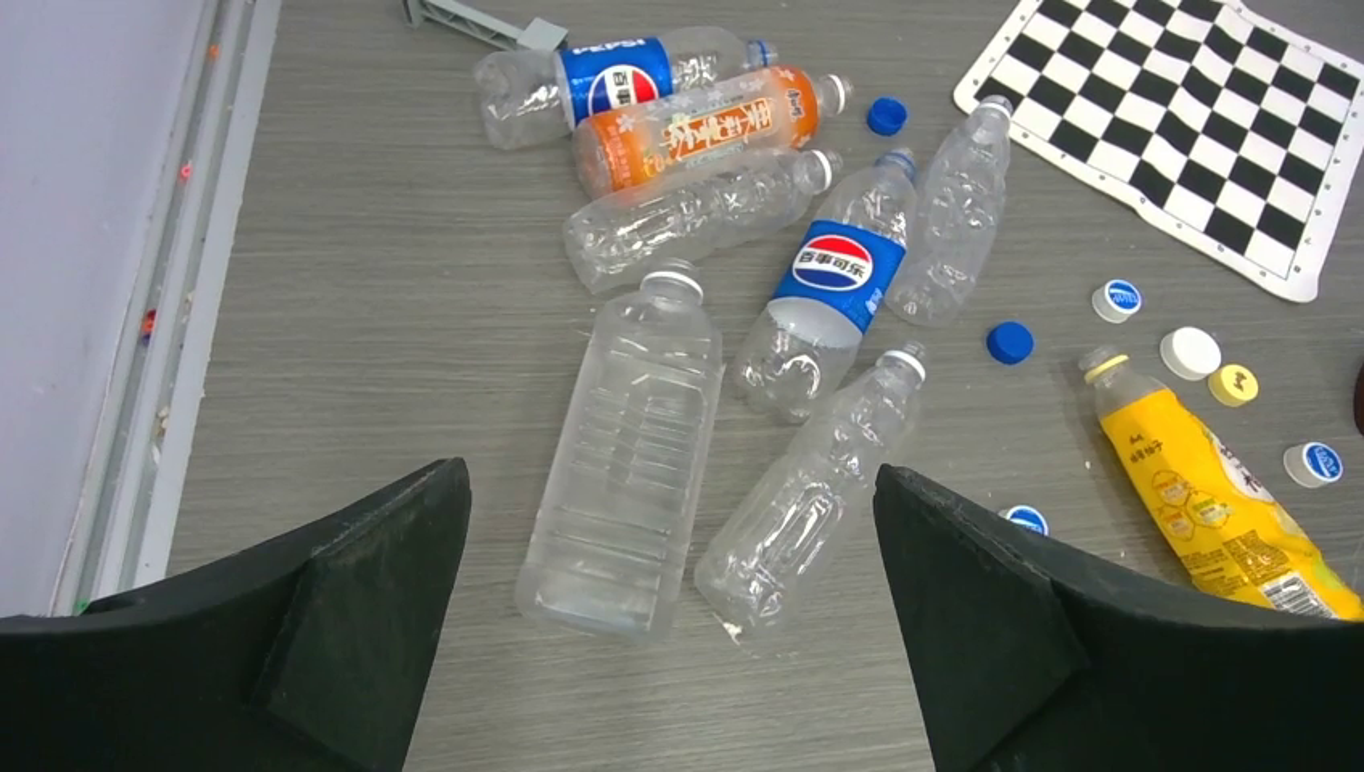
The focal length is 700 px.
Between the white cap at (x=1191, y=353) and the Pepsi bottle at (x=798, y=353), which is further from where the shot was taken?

the white cap

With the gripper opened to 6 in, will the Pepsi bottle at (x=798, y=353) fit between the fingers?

yep

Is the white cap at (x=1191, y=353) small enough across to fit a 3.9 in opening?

yep

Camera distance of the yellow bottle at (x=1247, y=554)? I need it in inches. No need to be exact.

16 in

